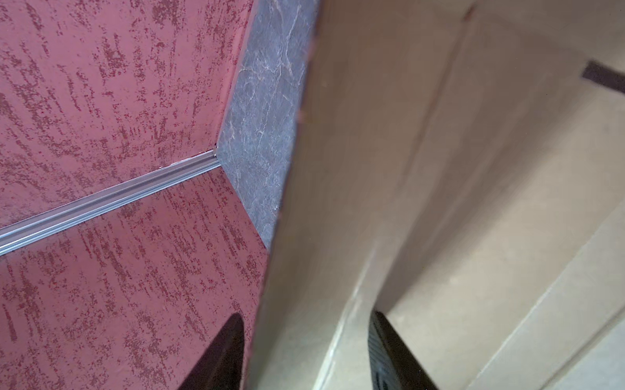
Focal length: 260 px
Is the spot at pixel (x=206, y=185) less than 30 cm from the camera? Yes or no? no
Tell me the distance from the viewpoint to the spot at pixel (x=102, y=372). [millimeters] 489 mm
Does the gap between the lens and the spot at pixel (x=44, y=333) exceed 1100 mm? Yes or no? no
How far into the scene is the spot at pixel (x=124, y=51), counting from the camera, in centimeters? 30.3 cm
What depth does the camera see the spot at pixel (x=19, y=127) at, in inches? 12.2 in
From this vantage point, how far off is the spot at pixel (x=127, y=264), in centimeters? 55.5 cm
